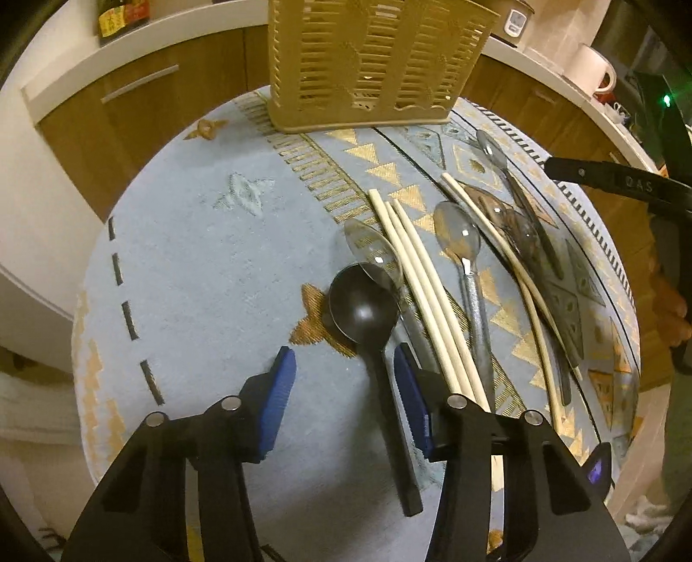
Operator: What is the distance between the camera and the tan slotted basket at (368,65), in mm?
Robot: Roughly 151 millimetres from the viewpoint.
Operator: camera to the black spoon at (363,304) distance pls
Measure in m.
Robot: Its depth is about 0.130 metres.
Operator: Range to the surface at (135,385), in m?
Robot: Depth: 0.109 metres.
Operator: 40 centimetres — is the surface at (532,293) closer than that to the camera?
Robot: yep
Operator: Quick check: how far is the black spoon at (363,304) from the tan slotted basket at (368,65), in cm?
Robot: 18.1 centimetres or so.
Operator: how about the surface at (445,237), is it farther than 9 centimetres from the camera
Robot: yep
